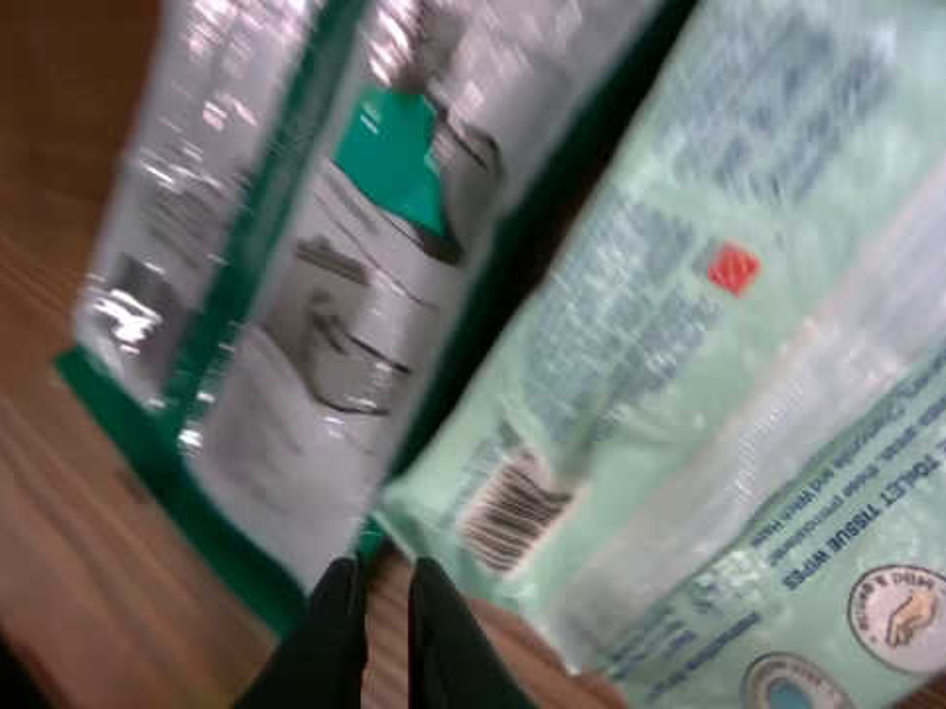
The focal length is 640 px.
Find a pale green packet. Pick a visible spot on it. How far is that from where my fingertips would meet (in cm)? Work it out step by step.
Where the fingertips would meet: pixel (384, 587), depth ~ 9.5 cm
Pale green packet: pixel (793, 243), depth ~ 8.9 cm
Ahead = object depth - fingertip depth = 8.9 - 9.5 = -0.6 cm
Right of the fingertips ~ 5.8 cm
Down from the fingertips ~ -5.0 cm
Total distance = sqrt(ahead**2 + right**2 + down**2) = sqrt((-0.6)**2 + 5.8**2 + (-5.0)**2) = 7.7 cm
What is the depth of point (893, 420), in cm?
8.7
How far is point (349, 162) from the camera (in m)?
0.133
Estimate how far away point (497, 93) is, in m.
0.110
